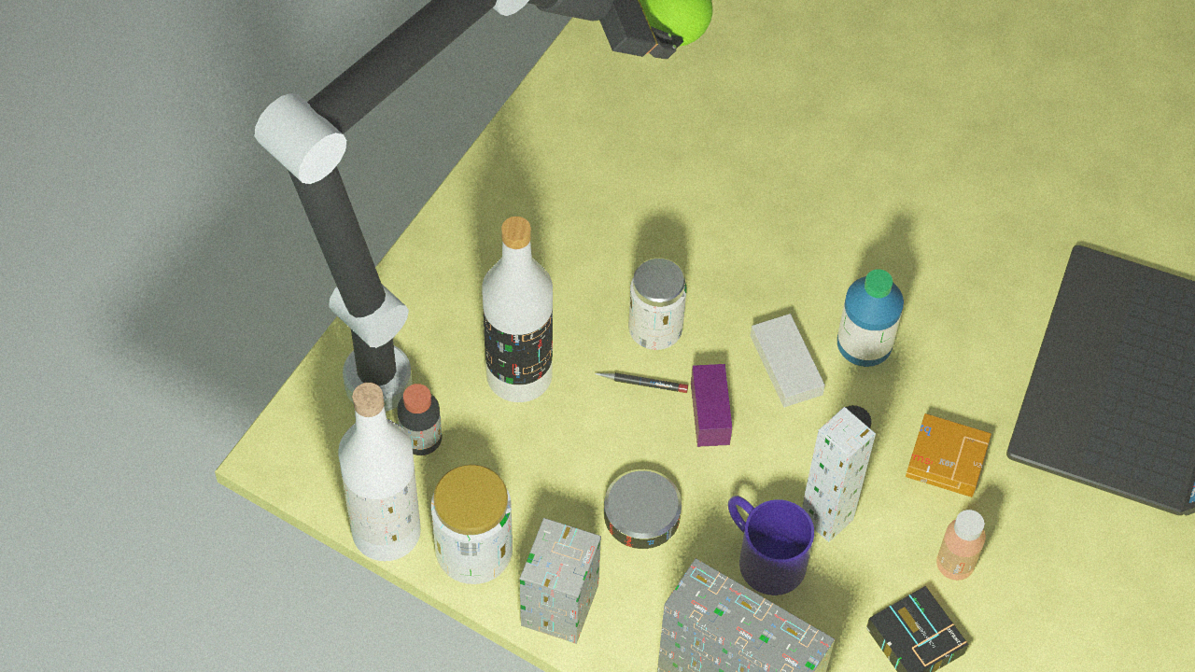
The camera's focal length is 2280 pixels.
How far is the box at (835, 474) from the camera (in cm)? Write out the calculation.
Physical size ≈ 5.6 cm
Opposite edges: (811, 468), (862, 481)
Size in the image = √((862 - 811)² + (481 - 468)²) = 53 px
Distance = focal length × physical size / size in the image = 2280 × 5.6 / 53 = 240.9 cm
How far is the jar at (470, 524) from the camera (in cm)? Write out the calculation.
Physical size ≈ 8.2 cm
Opposite edges: (433, 525), (511, 523)
Size in the image = √((511 - 433)² + (525 - 523)²) = 78 px
Distance = focal length × physical size / size in the image = 2280 × 8.2 / 78 = 239.7 cm
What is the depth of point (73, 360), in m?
3.40
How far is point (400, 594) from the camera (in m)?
3.21
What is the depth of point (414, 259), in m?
2.69
